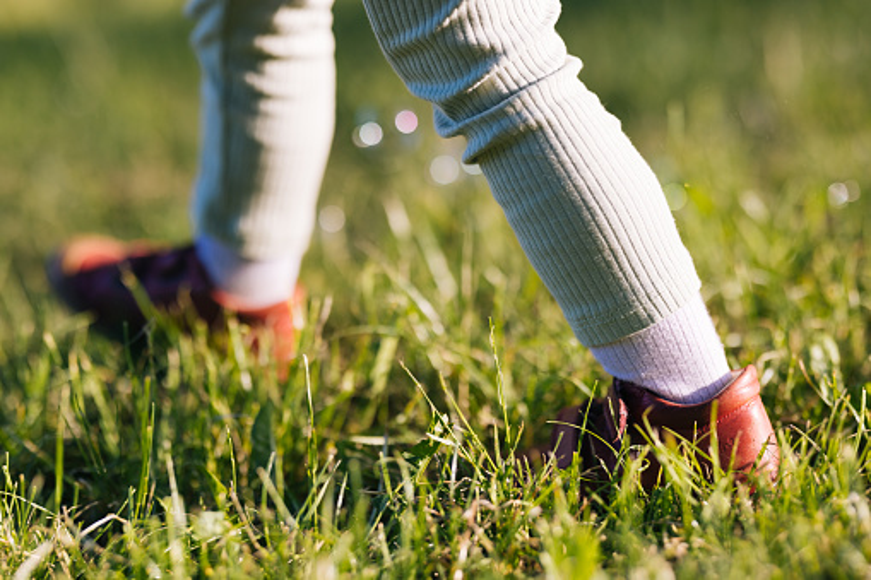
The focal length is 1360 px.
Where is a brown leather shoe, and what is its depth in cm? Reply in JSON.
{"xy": [161, 286], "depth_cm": 81.9}
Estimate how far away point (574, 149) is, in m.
0.597
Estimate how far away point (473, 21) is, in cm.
59.2
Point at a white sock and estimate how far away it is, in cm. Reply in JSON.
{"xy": [671, 356], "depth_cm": 61.4}
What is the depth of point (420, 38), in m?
0.598
